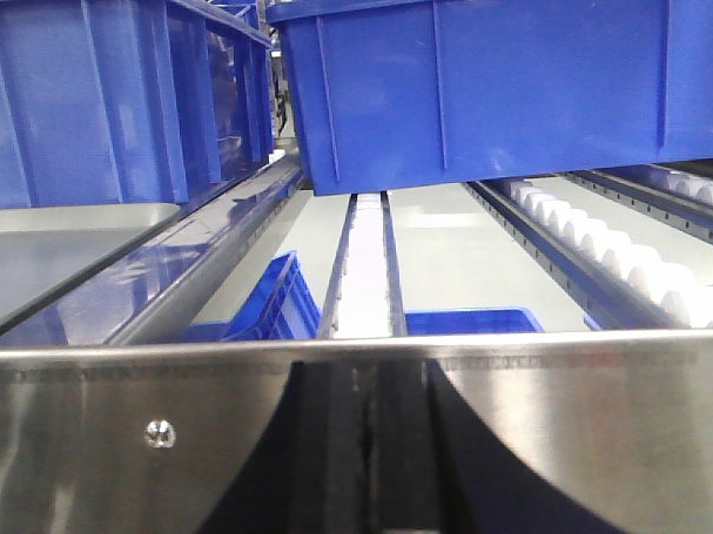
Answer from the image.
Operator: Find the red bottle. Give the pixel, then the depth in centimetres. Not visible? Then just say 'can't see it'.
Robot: can't see it
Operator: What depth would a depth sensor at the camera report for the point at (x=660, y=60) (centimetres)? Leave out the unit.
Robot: 48.6
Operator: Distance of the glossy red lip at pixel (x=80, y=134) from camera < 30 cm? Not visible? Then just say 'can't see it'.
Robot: can't see it
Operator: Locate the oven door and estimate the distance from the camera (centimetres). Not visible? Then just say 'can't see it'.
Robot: can't see it
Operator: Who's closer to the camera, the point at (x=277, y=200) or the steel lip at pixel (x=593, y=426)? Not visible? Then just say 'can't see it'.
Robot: steel lip at pixel (x=593, y=426)
